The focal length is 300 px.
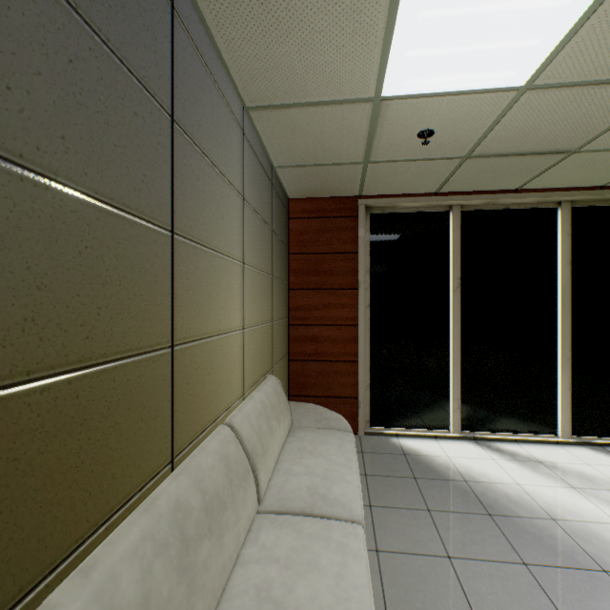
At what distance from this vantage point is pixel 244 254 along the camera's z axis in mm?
2350

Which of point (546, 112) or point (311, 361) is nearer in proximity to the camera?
point (546, 112)

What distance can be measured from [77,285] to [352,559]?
5.29 feet

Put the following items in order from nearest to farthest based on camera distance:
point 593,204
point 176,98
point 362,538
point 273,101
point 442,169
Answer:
point 176,98 → point 362,538 → point 273,101 → point 442,169 → point 593,204

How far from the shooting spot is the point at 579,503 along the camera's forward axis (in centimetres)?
275

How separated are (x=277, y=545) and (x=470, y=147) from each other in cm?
347

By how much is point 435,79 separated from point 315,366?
3.34 m

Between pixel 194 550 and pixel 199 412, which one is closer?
pixel 194 550

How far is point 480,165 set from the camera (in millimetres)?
3277

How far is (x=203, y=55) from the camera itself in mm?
1646

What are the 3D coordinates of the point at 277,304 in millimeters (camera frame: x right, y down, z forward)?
(-321, -6, 3609)

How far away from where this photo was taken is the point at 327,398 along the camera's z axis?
4262mm

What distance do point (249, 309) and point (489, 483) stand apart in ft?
9.69

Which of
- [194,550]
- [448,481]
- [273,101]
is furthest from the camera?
[448,481]

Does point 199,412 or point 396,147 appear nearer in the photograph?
point 199,412

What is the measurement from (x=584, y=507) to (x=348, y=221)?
150 inches

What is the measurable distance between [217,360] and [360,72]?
204 centimetres

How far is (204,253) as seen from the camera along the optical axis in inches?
65.2

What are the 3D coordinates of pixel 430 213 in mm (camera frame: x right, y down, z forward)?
(1756, -1275, 4273)

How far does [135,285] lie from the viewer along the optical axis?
43.3 inches

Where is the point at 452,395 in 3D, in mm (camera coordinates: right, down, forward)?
(2020, 1235, 4184)

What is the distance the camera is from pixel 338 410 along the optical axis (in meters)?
4.24

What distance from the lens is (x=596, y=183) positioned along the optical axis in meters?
3.77
